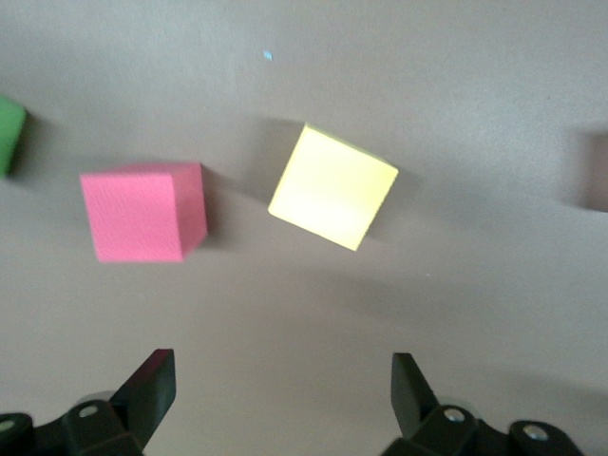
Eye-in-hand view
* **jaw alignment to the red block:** Left by 3.8 in, then up by 2.7 in.
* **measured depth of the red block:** 9.5 in.
